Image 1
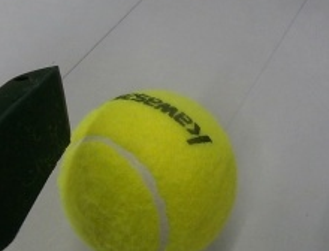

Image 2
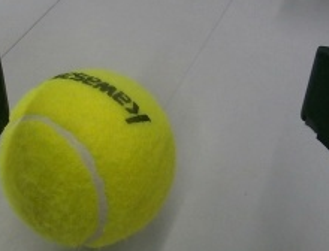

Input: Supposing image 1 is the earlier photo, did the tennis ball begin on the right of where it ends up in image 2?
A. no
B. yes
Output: B.
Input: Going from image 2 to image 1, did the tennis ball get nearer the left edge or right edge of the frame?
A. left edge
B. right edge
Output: B.
